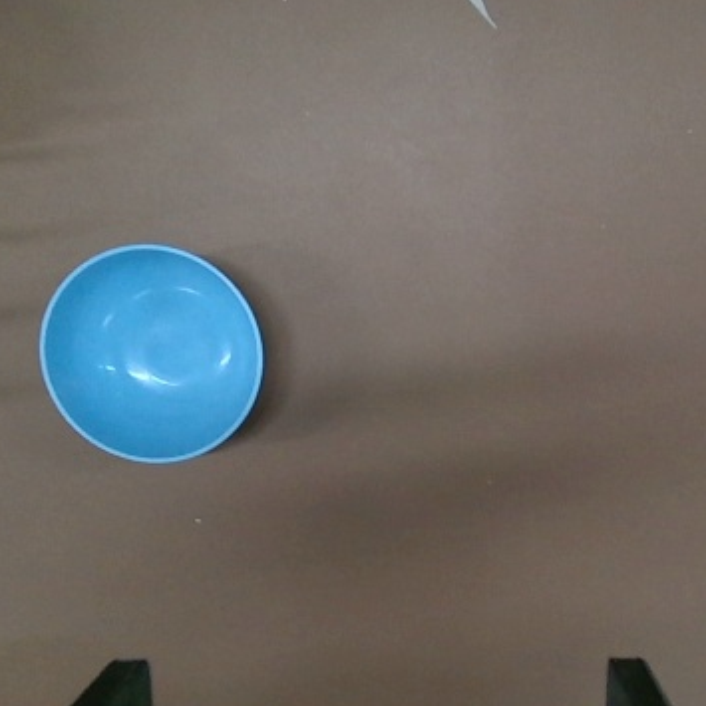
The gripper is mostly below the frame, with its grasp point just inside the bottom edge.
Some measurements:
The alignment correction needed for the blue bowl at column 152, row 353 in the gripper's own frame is 6.9 in to the left and 2.1 in up.
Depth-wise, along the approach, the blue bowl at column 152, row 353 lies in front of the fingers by 13.9 in.
